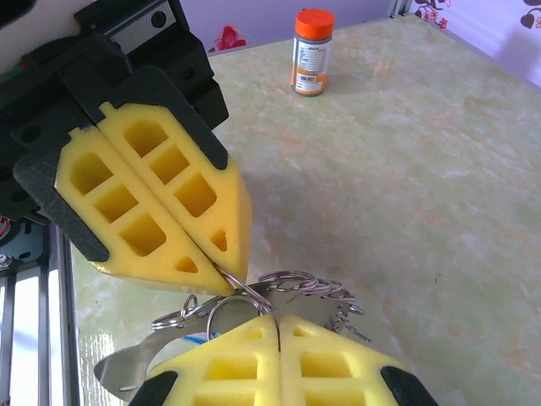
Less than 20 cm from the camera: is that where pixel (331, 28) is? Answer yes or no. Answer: No.
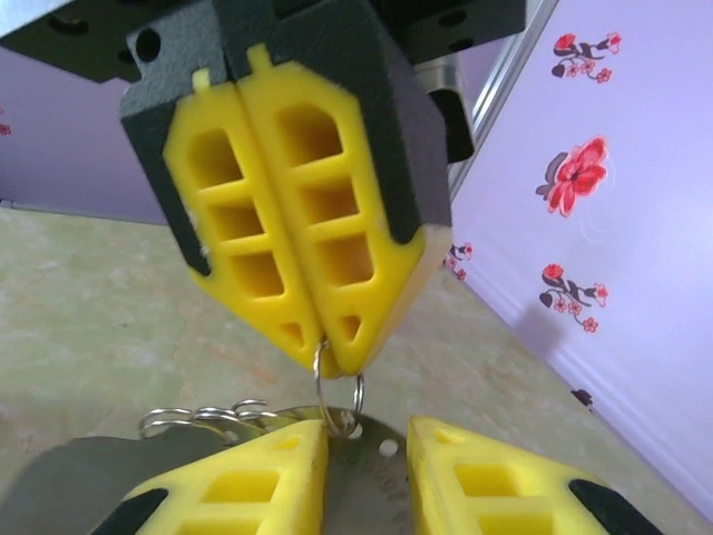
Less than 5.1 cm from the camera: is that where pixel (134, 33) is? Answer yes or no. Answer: No.
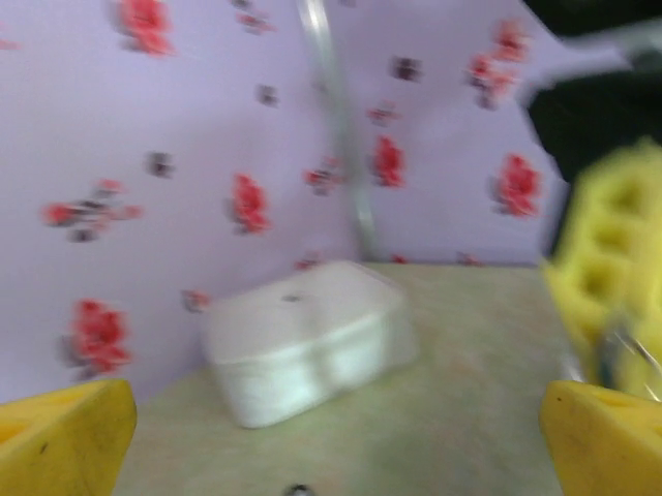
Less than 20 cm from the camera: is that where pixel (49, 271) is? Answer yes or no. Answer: No.
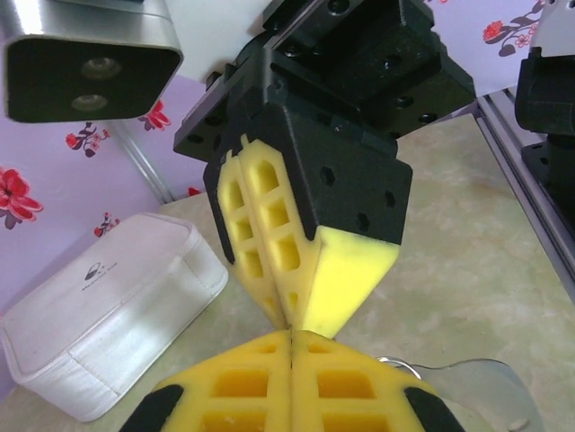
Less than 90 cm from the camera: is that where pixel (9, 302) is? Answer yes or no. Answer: Yes.
